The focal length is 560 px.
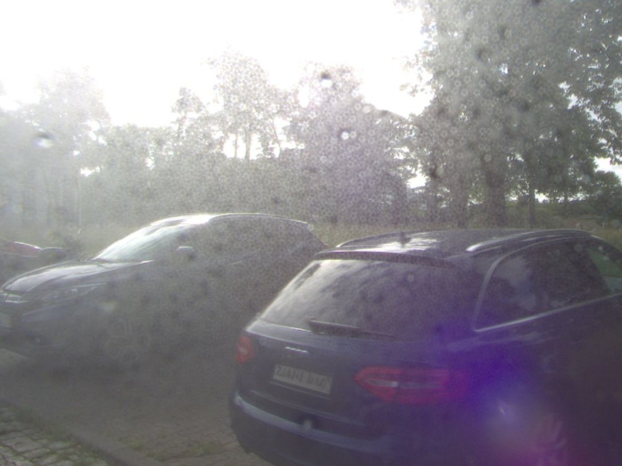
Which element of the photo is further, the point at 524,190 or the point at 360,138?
the point at 360,138

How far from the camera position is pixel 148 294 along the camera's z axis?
249 inches

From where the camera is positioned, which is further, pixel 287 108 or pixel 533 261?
pixel 287 108

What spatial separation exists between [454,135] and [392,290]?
71.3 feet

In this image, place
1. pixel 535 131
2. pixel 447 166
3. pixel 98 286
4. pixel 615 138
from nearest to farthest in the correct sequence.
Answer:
pixel 98 286 < pixel 447 166 < pixel 615 138 < pixel 535 131

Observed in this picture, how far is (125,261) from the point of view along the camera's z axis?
262 inches

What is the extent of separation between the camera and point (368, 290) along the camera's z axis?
3573mm

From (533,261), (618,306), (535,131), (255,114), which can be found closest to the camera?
(533,261)

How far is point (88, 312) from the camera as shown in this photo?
5919 mm

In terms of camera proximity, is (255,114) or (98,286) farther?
(255,114)

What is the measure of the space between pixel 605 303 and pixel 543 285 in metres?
0.76

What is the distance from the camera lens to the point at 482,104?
23.0 metres

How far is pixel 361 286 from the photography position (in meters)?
3.89

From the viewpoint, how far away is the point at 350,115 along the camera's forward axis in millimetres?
59413

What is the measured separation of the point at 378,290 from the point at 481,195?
1187 inches

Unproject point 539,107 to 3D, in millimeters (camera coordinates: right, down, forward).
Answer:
(14080, -7458, 33040)

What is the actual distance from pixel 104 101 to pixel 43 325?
60446 mm

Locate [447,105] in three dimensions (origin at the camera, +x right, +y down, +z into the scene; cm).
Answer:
(606, -542, 2422)

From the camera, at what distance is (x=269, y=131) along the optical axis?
2635 inches

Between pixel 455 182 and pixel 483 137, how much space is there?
8.93 ft

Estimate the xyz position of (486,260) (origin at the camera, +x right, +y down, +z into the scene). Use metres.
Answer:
(0.92, 0.14, 2.84)

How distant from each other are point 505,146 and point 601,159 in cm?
833

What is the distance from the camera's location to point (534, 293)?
117 inches
